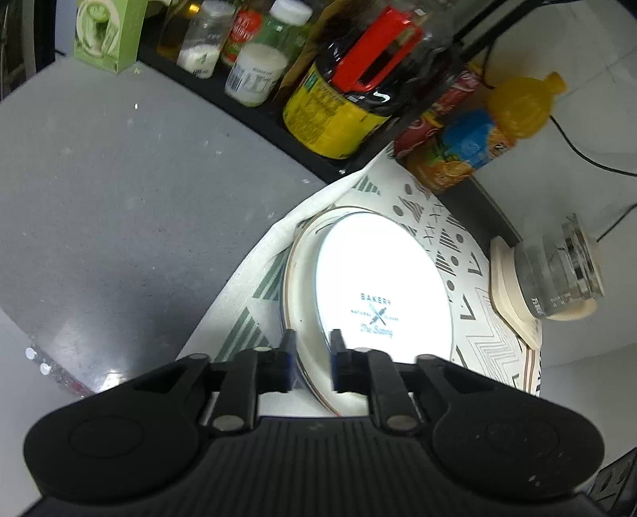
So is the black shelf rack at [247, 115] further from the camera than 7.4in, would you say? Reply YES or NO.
YES.
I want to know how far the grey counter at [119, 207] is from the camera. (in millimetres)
204mm.
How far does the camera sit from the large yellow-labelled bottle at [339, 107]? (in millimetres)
246mm.
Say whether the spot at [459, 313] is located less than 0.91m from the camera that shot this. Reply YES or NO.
YES.
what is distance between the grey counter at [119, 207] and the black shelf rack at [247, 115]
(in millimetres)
165mm.
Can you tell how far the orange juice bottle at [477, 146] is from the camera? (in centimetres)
32.6cm.
